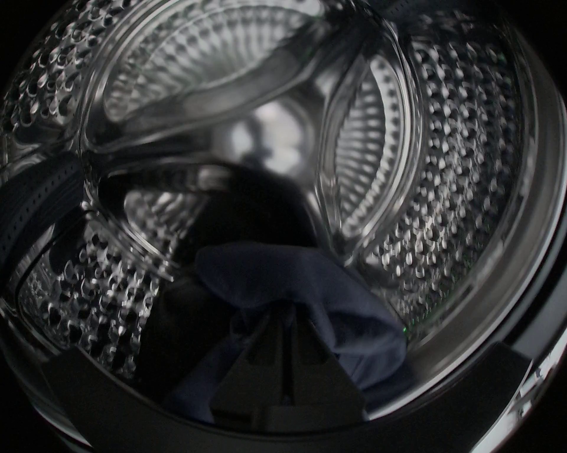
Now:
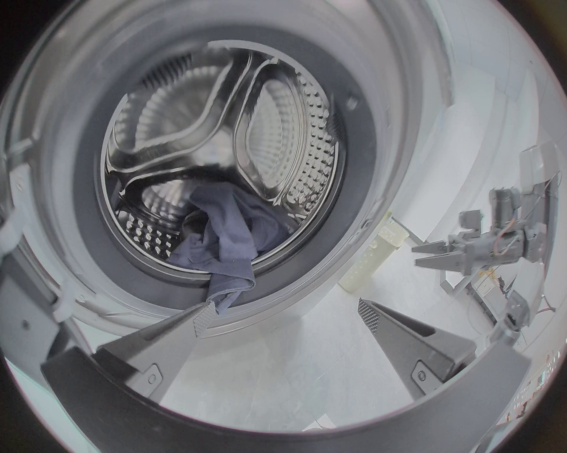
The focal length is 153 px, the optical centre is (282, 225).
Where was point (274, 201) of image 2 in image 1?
[347, 257]
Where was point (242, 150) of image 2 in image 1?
[329, 155]
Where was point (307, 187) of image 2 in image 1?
[414, 244]
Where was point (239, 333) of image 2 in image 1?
out of view
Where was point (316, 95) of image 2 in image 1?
[447, 94]
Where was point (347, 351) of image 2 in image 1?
out of view
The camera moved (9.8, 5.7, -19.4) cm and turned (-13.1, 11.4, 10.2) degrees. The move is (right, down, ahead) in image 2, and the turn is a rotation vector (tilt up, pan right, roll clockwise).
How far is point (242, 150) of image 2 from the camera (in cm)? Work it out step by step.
Same point in image 1: (329, 155)
Lens distortion: too large to triangulate
Estimated depth ~ 33.3 cm
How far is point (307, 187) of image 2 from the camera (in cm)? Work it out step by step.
Same point in image 1: (414, 244)
Lens distortion: too large to triangulate
Estimated depth ~ 43.2 cm
